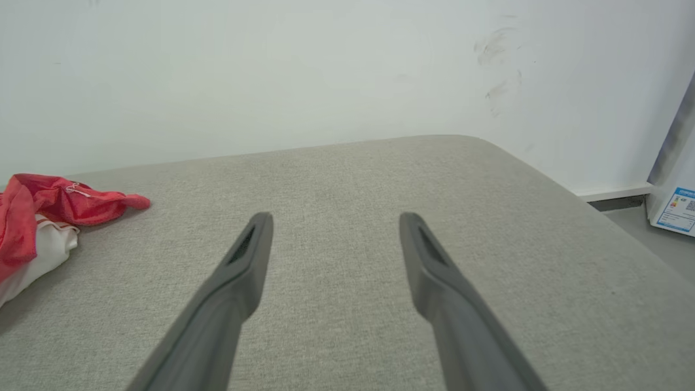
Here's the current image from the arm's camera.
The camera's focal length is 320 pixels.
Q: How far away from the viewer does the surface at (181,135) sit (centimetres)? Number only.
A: 64.4
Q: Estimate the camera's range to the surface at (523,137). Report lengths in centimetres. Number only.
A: 76.2
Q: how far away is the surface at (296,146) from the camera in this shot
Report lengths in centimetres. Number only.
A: 69.0
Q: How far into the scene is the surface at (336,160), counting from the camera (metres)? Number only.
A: 0.459
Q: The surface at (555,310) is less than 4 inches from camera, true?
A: No
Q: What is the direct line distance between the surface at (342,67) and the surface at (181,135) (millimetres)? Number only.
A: 354
